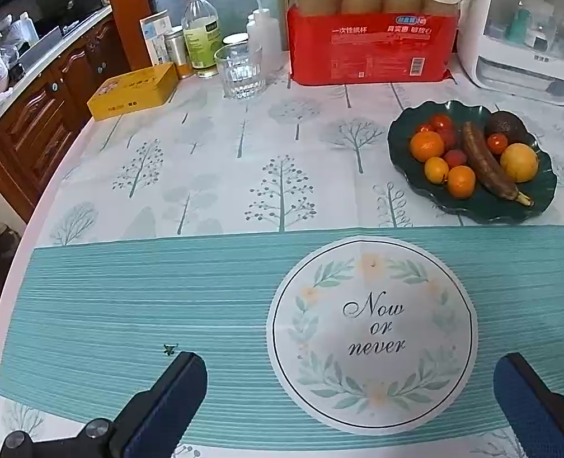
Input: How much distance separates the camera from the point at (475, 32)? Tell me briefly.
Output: The estimated depth of the point at (475, 32) from the camera is 0.466 m.
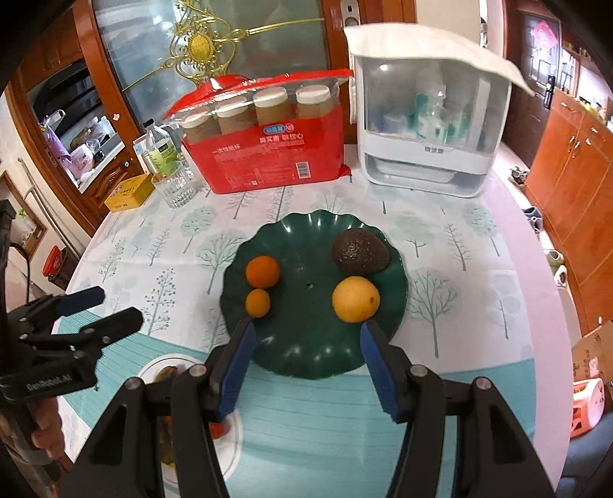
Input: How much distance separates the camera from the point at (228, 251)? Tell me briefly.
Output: The estimated depth of the point at (228, 251) from the camera is 0.371 m.
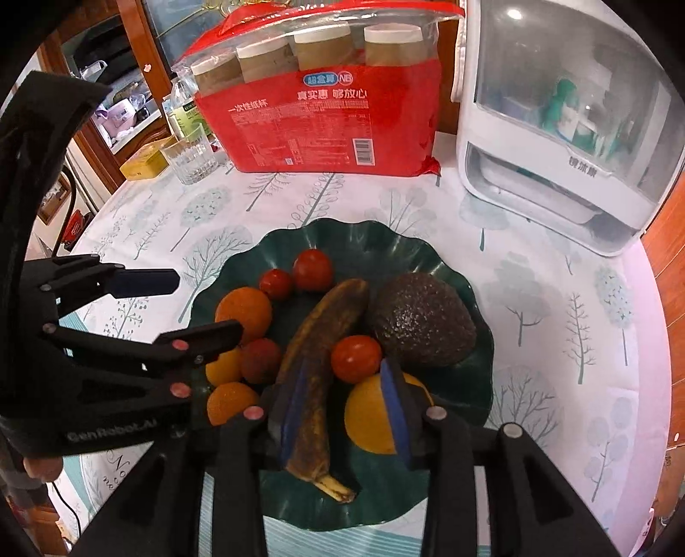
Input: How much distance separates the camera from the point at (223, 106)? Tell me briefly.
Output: The estimated depth of the point at (223, 106) from the camera is 0.223 m.
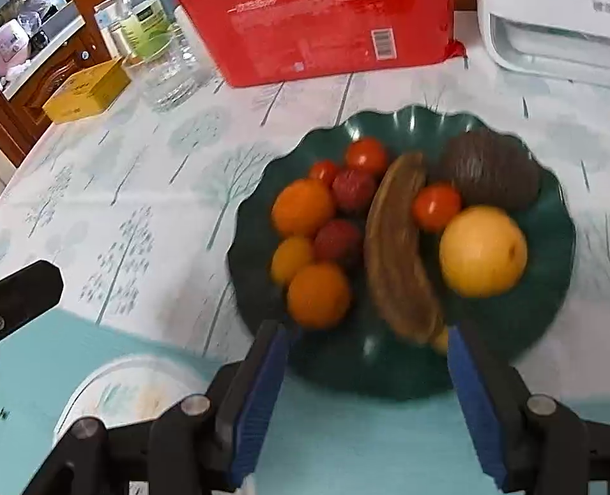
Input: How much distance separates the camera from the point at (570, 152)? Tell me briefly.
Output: The estimated depth of the point at (570, 152) from the camera is 0.268 m.
